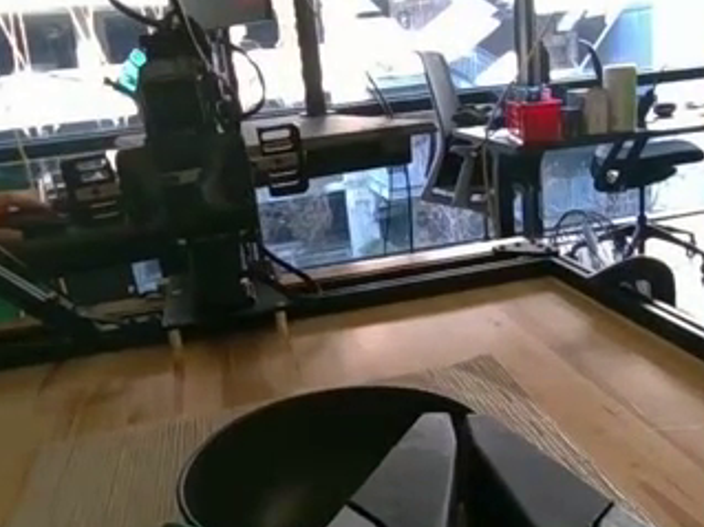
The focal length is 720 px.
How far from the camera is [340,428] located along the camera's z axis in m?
0.40

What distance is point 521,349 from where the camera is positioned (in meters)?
0.62

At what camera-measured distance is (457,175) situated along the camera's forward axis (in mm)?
3310

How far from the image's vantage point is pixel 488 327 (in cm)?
67.8

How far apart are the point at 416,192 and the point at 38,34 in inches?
69.74

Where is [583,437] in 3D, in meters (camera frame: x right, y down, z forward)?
(0.154, 0.115, 0.459)

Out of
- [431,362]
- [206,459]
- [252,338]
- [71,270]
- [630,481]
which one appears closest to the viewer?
[206,459]

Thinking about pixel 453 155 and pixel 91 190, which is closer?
pixel 91 190

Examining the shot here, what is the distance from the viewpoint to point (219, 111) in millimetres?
584

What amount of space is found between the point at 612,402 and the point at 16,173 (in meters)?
3.25

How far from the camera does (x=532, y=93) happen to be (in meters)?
2.72

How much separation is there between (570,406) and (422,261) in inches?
15.16

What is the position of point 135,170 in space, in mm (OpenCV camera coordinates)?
(-165, -70, 566)

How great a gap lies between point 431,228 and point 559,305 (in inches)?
106.20

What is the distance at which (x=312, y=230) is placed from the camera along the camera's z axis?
3.32 meters

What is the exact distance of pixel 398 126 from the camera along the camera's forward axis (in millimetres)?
1218

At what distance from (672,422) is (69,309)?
1.818 feet

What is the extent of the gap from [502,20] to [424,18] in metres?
0.39

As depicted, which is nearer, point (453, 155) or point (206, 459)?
point (206, 459)

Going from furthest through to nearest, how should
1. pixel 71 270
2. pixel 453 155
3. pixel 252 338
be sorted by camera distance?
pixel 453 155
pixel 71 270
pixel 252 338

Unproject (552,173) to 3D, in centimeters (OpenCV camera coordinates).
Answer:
(97.0, -43.2, 344.5)

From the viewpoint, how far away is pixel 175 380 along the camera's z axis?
25.12 inches

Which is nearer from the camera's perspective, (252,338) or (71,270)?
(252,338)
